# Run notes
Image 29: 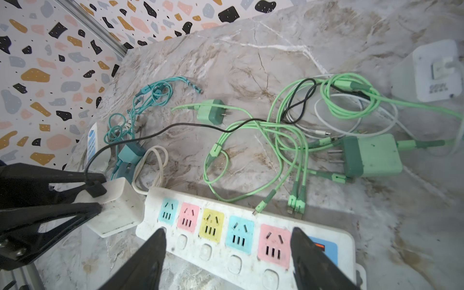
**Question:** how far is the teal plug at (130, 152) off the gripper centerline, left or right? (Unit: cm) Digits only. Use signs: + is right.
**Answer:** -22.2

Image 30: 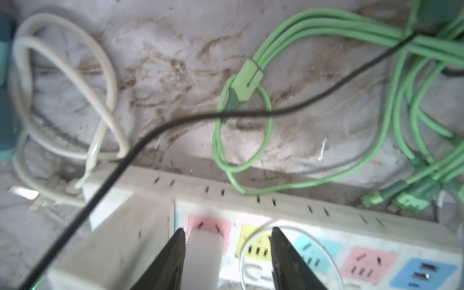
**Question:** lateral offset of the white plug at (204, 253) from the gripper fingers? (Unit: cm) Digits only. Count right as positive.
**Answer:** -1.7

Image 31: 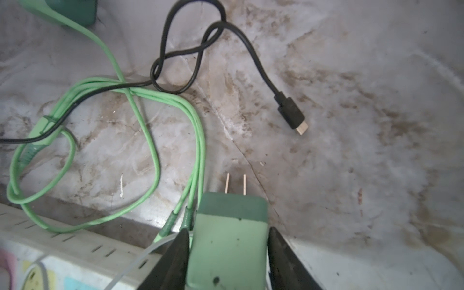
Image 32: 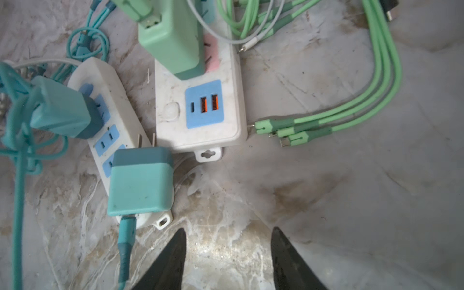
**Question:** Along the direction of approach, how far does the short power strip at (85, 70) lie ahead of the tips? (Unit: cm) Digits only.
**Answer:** 14.2

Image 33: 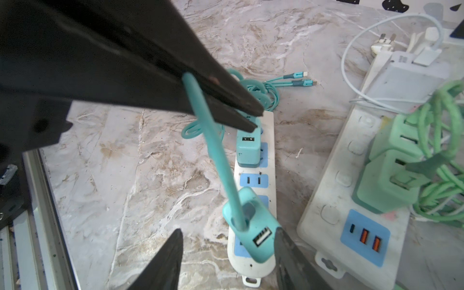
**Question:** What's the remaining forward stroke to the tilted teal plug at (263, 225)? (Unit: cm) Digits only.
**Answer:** 0.8

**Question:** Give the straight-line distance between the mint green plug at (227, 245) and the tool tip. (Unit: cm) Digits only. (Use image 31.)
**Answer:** 1.2

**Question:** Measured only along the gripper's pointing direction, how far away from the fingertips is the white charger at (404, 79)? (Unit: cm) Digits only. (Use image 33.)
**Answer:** 12.6

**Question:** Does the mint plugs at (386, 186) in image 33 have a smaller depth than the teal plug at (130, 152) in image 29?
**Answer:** yes

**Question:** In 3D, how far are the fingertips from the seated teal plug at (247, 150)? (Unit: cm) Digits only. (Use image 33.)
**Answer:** 8.9

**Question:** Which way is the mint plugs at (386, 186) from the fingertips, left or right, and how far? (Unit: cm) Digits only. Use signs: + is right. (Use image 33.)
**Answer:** 12.3

